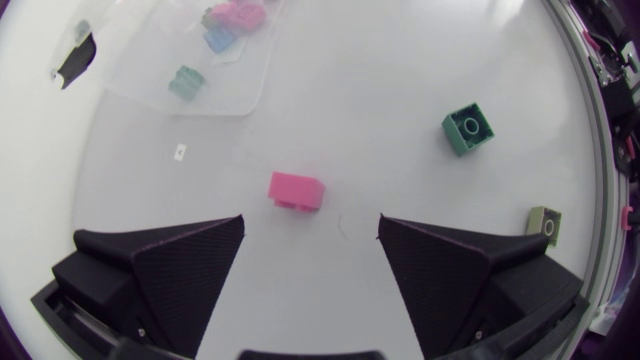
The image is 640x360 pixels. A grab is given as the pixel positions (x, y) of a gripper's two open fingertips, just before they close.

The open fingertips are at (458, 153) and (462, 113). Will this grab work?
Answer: No

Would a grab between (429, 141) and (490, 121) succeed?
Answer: Yes

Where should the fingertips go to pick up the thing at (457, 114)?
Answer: [[434, 109], [492, 154]]

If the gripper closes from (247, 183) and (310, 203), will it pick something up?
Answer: No

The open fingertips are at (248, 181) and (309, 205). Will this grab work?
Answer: No

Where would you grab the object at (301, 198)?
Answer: [[293, 221], [304, 166]]

